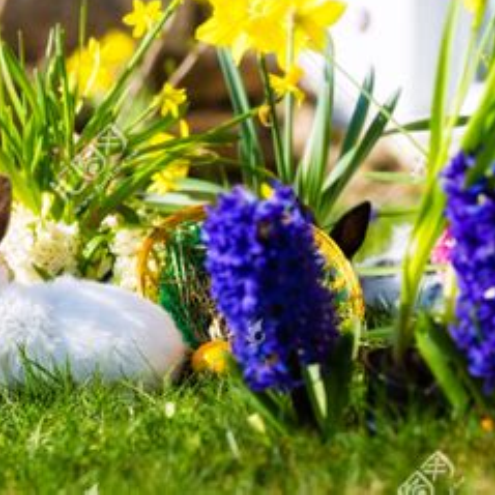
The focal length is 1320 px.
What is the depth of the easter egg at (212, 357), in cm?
229.3
